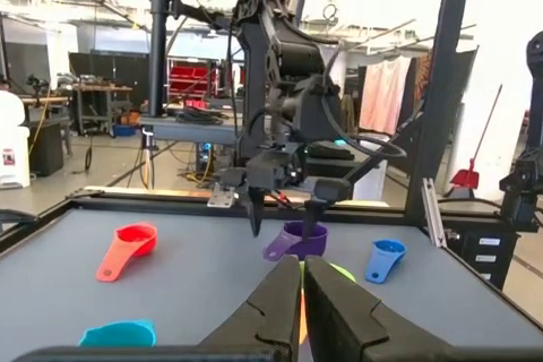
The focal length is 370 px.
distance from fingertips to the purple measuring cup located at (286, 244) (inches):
17.5
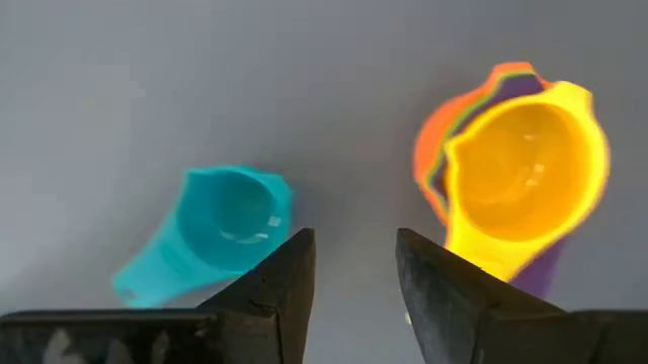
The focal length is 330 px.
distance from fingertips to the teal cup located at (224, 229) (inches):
4.8
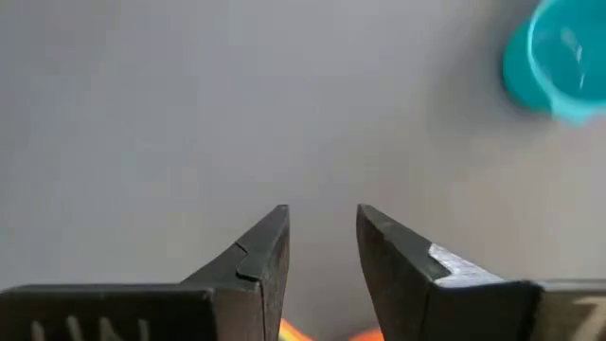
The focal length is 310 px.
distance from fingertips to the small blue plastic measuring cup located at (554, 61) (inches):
7.0
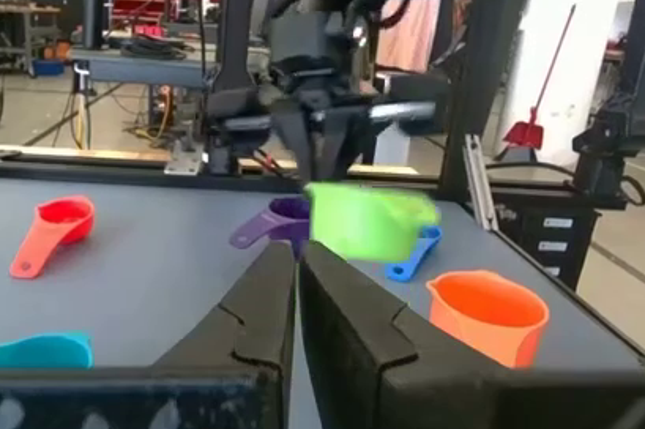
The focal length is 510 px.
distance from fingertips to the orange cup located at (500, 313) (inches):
14.1
